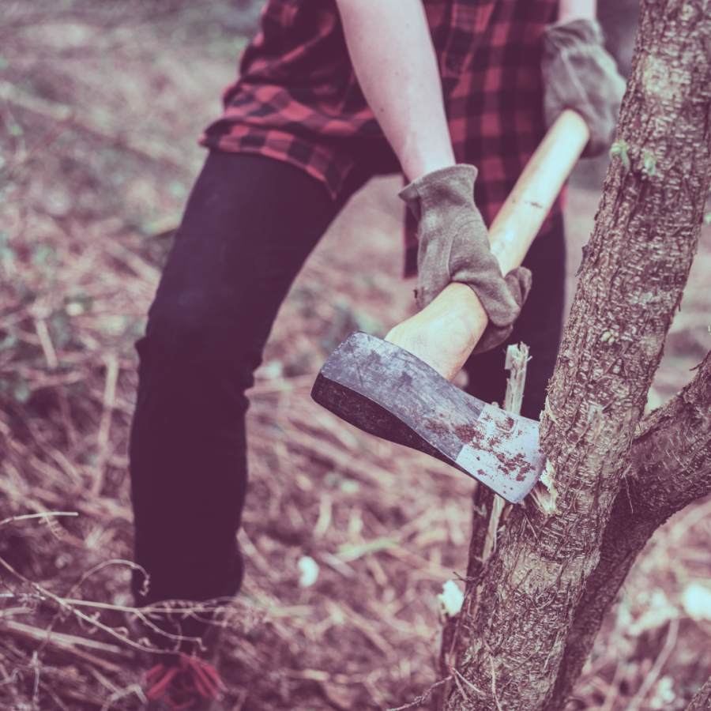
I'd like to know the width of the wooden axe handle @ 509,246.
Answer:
1.7 inches
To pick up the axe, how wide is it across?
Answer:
7.6 inches
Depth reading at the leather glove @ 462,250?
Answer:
40.0 inches
